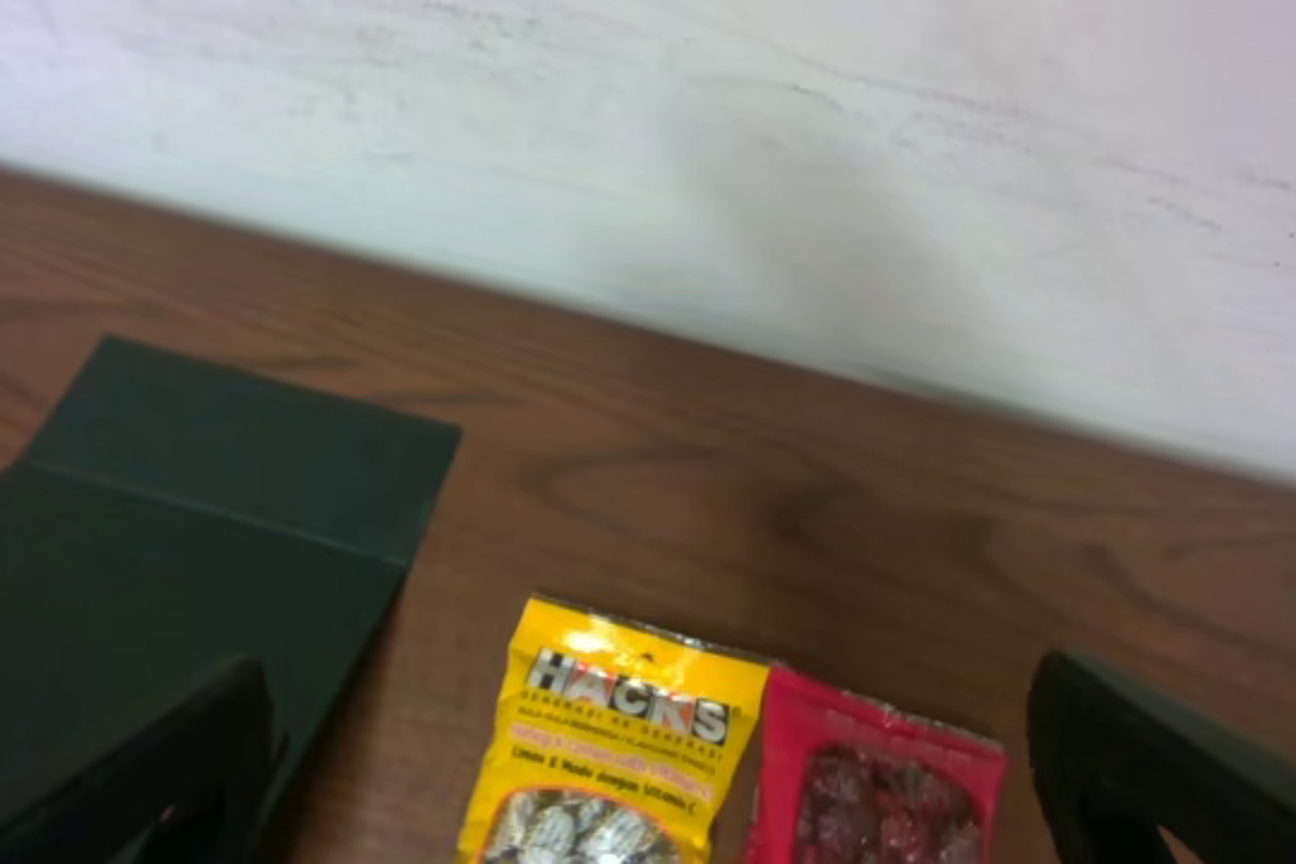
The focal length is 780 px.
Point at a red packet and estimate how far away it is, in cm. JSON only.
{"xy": [877, 781], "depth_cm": 32.3}
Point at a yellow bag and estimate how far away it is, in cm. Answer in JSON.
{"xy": [627, 706], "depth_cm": 33.3}
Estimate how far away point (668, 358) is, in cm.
44.1
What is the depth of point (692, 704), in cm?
33.7
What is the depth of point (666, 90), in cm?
35.7
